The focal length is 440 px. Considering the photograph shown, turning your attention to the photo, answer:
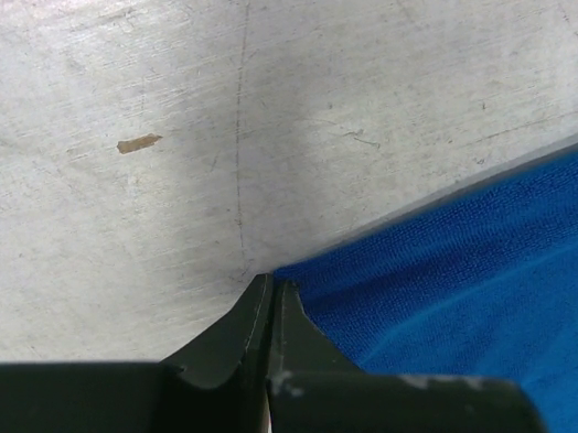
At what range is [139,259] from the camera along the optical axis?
0.460 ft

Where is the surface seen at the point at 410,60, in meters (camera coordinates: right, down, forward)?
(0.032, -0.042, 0.117)

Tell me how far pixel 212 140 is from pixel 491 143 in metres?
0.08

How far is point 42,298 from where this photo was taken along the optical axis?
14.4 centimetres

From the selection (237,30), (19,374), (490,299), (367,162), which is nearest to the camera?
(19,374)

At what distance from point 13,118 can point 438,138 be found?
11.8 centimetres

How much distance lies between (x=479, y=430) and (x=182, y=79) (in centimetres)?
10.6

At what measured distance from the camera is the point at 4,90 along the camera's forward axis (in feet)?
0.36

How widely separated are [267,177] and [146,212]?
3.8 cm

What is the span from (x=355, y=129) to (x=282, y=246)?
0.04m

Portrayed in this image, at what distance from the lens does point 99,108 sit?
0.12 m

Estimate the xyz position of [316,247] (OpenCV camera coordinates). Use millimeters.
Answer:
(9, 10, 145)

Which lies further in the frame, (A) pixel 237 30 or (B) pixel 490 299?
(B) pixel 490 299

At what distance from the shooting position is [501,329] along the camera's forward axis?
0.532ft

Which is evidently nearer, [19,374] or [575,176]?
[19,374]

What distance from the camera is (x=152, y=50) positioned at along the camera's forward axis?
0.11m

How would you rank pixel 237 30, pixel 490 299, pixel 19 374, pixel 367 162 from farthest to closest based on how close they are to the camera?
pixel 490 299, pixel 367 162, pixel 237 30, pixel 19 374

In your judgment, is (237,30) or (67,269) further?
(67,269)

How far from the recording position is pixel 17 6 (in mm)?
102

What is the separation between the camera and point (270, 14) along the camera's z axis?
10.8 cm

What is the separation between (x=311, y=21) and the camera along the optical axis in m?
0.11

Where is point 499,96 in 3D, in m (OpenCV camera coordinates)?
(0.060, -0.034, 0.125)

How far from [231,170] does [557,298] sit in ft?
0.42
